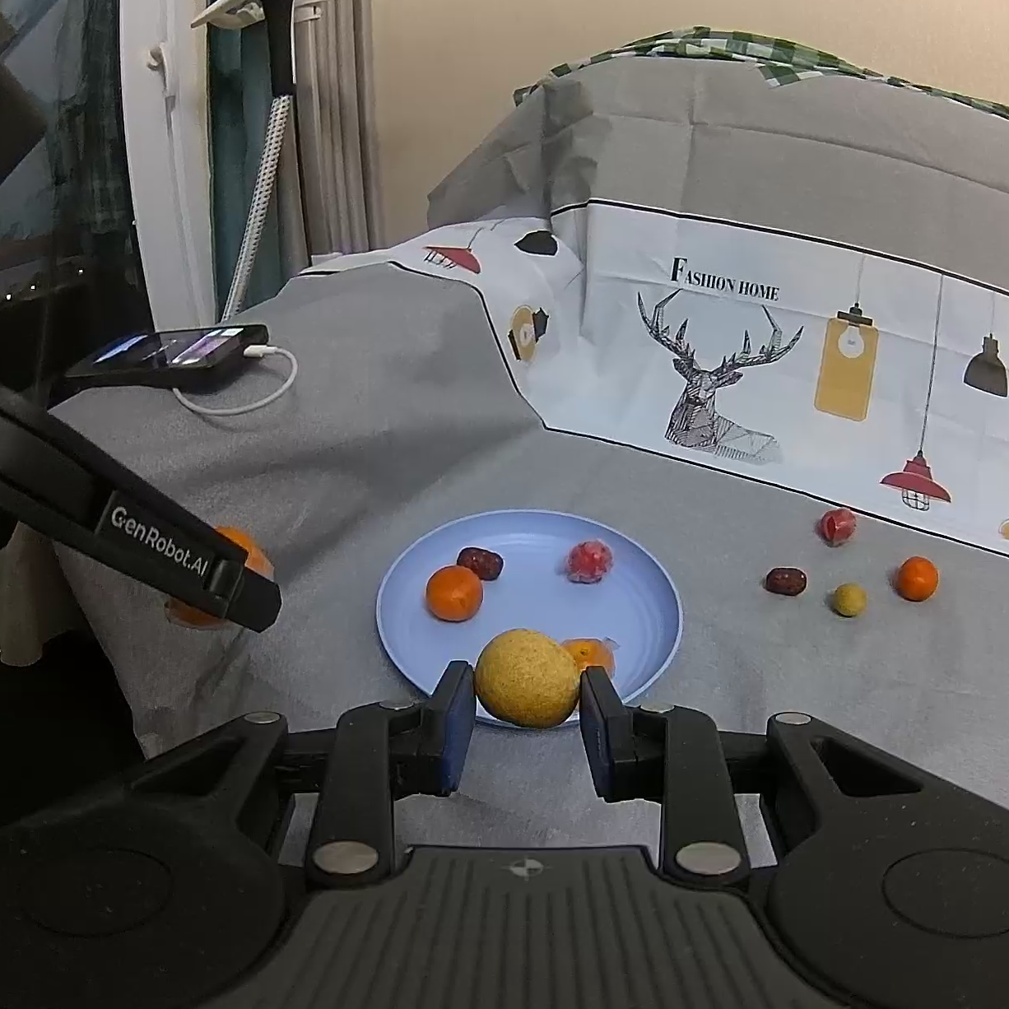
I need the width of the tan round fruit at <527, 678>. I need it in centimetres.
roughly 2.4 centimetres

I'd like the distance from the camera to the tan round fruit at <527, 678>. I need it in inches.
roughly 5.3 inches

